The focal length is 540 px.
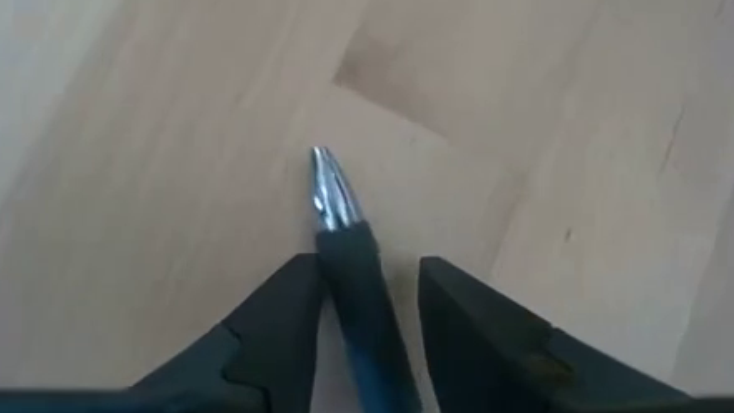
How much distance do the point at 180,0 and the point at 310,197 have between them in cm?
4.4

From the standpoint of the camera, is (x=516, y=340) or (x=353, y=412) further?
(x=353, y=412)

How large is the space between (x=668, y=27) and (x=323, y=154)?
81mm

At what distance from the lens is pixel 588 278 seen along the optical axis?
114 mm

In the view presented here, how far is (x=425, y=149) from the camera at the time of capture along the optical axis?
0.107 m

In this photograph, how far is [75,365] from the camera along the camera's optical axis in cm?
8.9

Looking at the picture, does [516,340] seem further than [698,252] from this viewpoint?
No

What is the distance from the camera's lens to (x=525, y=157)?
112mm

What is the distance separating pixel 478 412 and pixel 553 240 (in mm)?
46

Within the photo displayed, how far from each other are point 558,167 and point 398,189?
34mm

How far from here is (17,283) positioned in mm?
88

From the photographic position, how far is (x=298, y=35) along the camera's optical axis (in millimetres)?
103

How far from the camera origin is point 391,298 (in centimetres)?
10.4

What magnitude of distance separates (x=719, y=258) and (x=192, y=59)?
0.116 m

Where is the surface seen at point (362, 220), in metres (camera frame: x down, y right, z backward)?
(0.003, -0.001, -0.101)

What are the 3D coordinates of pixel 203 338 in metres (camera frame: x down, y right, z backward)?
(0.018, -0.022, -0.071)

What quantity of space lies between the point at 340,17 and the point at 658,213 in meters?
0.077

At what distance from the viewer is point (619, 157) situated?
0.385 feet

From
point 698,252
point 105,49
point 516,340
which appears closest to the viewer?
point 516,340

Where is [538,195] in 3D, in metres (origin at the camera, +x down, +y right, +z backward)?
(-0.002, 0.034, -0.112)

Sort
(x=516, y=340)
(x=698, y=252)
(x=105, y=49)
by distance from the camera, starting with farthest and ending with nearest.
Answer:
(x=698, y=252) > (x=105, y=49) > (x=516, y=340)

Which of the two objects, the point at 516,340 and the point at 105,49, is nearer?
the point at 516,340

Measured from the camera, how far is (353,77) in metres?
0.105
